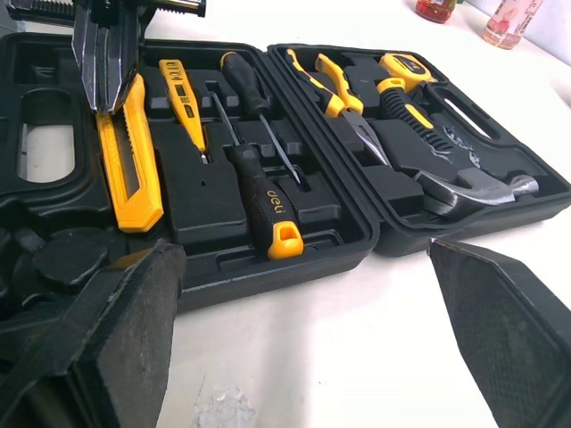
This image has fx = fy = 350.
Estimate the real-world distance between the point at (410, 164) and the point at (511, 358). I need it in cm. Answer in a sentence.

The distance of the point at (410, 164) from the point at (511, 358) is about 19.2 cm.

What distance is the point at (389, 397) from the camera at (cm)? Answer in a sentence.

The distance from the camera to the point at (389, 397) is 15.5 cm.

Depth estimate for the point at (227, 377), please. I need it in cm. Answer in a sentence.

The point at (227, 377) is at a depth of 14.6 cm.

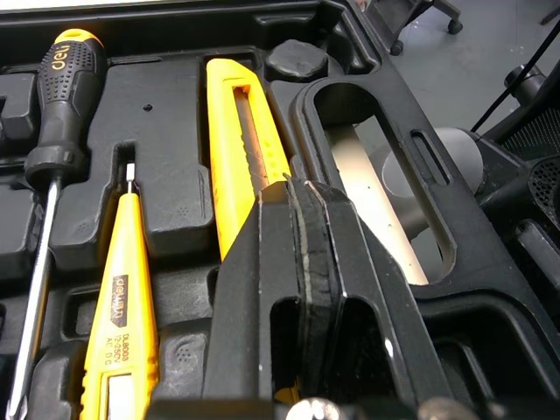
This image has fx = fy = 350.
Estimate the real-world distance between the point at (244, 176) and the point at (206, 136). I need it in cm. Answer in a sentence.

The distance of the point at (244, 176) from the point at (206, 136) is about 3.1 cm.

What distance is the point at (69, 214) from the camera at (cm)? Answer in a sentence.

The distance from the camera to the point at (69, 214) is 10.9 cm.

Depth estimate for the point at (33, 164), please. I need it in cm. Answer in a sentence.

The point at (33, 164) is at a depth of 11.4 cm.

